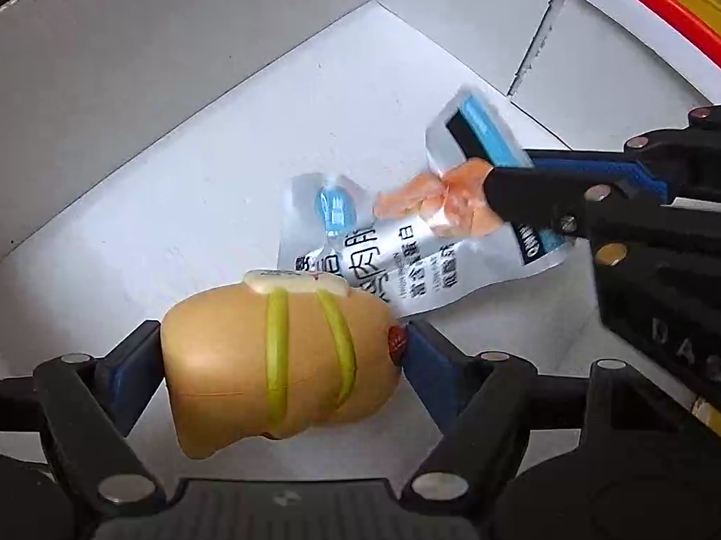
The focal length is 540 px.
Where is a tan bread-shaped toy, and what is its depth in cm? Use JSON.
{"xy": [280, 353], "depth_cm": 12.6}
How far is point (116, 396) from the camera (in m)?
0.104
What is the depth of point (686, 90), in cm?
17.3
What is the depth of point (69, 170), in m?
0.218
